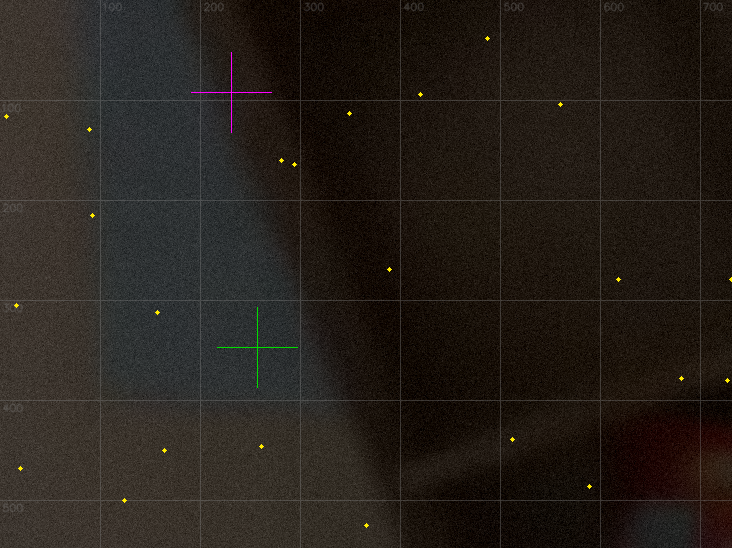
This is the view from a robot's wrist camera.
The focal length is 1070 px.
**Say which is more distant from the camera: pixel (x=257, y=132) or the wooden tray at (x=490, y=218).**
the wooden tray at (x=490, y=218)

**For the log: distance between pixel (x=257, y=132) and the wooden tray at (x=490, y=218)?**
0.053 metres

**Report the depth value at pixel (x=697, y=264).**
0.190 metres

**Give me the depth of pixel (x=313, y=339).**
0.215 metres

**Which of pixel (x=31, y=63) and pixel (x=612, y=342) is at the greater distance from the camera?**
pixel (x=31, y=63)

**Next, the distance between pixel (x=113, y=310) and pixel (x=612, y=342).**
0.100 metres

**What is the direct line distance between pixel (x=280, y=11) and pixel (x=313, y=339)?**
0.063 metres

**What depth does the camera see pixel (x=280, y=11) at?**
0.185 metres

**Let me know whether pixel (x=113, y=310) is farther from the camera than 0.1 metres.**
yes

